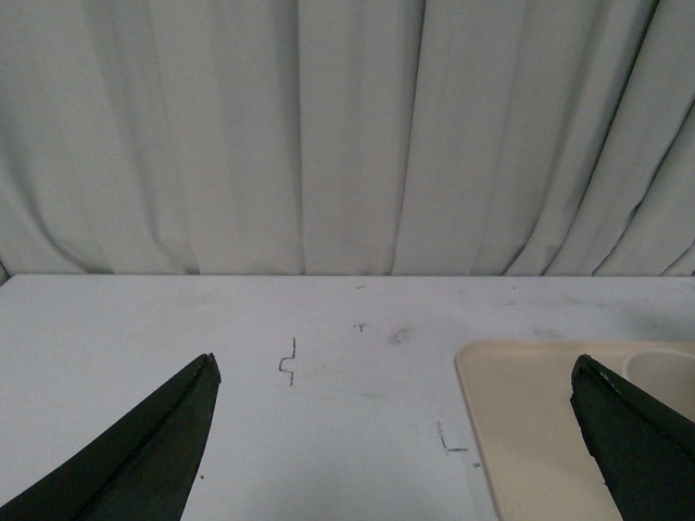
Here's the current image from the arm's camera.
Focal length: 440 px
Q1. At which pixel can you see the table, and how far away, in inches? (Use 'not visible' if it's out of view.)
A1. x=131, y=327, 19.5 inches

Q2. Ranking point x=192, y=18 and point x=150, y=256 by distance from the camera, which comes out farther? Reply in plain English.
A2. Comparing how far point x=192, y=18 and point x=150, y=256 are from the camera, the farther is point x=150, y=256.

